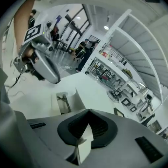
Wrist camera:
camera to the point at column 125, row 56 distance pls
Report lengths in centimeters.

Somewhere near 71.2 cm.

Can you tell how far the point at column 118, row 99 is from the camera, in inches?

Looks like 15.7 in.

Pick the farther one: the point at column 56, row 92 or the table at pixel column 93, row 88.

The table at pixel column 93, row 88, I'd say.

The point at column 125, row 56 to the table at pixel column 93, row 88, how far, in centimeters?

102.7 cm or so.

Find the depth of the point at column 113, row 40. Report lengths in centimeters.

The depth is 57.1 cm.

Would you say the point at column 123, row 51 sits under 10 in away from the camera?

no

